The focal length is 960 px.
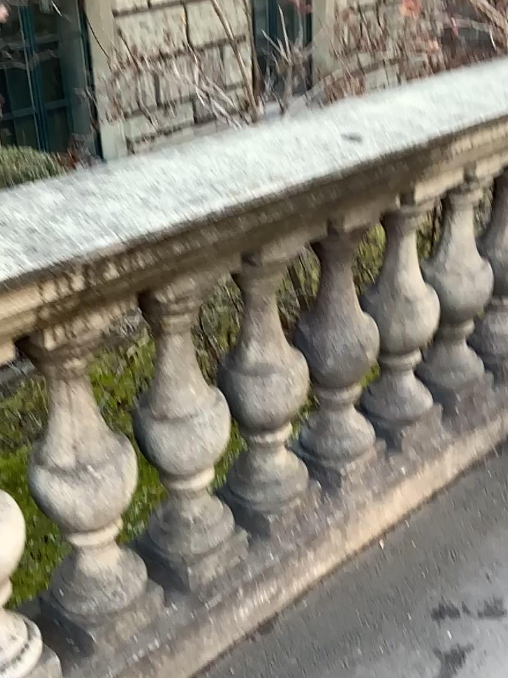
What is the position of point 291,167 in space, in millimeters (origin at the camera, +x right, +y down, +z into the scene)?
(68, -316, 1782)

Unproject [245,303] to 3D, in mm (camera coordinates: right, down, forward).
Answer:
(-18, -72, 1987)

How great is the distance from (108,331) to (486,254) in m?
1.42

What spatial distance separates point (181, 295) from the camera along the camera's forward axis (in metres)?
1.79

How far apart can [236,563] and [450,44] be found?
206cm

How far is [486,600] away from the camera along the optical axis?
2.27 meters

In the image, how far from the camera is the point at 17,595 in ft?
5.61

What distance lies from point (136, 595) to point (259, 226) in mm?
779

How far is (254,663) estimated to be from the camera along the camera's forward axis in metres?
2.08

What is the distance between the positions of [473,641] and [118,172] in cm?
128

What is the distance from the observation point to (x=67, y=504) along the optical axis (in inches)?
67.3

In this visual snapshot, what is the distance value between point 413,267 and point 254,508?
74 cm

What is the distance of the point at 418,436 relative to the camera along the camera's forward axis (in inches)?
100

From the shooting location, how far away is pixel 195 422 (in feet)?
6.25

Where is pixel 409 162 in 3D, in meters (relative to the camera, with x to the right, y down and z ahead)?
(0.33, -0.37, 2.06)

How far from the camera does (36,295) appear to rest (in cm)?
139

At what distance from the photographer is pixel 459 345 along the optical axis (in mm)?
2716
